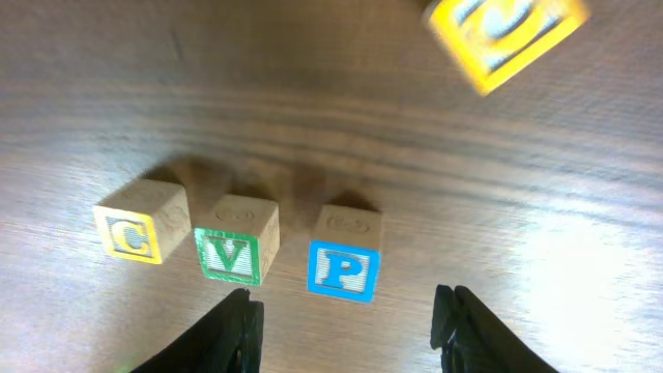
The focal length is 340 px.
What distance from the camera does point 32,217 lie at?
8.02 inches

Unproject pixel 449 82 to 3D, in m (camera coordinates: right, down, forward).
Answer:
(0.047, -0.040, 0.131)

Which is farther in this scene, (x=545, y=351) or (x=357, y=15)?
(x=545, y=351)

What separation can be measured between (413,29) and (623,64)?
75 mm

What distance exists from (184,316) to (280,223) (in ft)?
0.363

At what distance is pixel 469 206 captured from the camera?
0.506ft

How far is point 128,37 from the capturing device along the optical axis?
5.64 inches

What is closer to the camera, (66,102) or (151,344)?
(66,102)

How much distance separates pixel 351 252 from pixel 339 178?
0.037 metres

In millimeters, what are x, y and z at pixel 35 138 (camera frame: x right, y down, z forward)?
(-155, -25, 176)

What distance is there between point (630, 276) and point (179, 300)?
0.819 ft

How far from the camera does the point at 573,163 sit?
0.451 feet

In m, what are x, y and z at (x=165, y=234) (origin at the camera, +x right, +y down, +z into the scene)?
(-0.079, 0.024, 0.162)

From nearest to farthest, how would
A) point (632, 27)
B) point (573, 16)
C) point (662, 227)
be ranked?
point (573, 16)
point (632, 27)
point (662, 227)

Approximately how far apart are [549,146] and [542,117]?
1.3 cm

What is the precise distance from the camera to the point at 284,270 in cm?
19.1

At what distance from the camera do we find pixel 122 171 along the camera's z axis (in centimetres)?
17.7

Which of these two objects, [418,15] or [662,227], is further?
[662,227]

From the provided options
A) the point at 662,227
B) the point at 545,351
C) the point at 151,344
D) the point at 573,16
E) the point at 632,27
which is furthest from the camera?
the point at 151,344

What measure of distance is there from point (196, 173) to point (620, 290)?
0.217 meters

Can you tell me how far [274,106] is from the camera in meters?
0.147

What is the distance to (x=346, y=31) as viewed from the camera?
12.9 cm

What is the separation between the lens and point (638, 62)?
0.118m
